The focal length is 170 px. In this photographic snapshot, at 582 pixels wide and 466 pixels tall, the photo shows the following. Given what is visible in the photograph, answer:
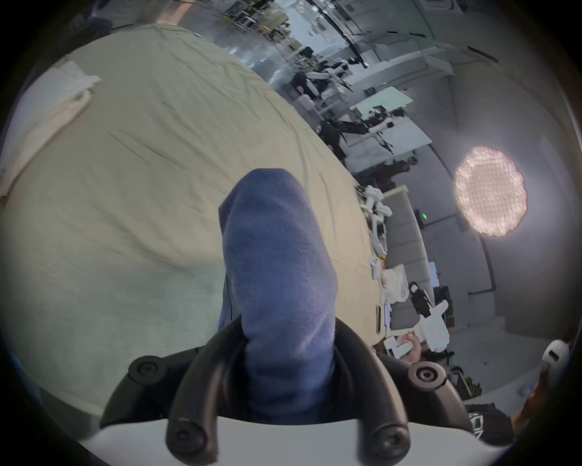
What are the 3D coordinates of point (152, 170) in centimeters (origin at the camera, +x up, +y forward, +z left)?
(9.8, 19.8, 21.7)

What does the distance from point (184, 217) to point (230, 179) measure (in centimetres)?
13.3

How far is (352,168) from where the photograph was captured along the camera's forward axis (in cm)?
300.3

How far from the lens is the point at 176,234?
214mm

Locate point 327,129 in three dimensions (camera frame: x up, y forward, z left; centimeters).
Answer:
(164.8, 236.0, -56.3)

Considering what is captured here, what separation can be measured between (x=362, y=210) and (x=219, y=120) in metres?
1.068

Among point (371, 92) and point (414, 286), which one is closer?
point (414, 286)

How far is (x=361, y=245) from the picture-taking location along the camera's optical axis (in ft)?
2.893

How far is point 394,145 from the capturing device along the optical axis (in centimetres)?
248.3

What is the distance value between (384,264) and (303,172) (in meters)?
1.006

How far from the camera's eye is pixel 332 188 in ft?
2.555

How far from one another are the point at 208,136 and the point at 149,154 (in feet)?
0.477

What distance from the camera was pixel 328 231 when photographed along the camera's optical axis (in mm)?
601

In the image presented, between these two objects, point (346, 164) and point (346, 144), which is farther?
point (346, 164)

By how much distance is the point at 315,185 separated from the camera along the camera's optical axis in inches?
25.01

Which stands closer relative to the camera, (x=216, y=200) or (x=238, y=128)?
(x=216, y=200)

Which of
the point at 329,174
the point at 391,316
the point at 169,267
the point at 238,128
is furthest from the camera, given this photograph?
the point at 391,316

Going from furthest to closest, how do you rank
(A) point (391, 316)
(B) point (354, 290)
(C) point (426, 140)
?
(C) point (426, 140)
(A) point (391, 316)
(B) point (354, 290)

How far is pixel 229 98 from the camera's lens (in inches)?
15.51

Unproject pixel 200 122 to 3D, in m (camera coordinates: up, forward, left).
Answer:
(0.248, 0.294, 0.202)

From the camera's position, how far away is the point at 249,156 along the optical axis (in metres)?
0.389

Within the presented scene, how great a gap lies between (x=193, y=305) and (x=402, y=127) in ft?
12.972

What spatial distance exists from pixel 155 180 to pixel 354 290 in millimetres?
707
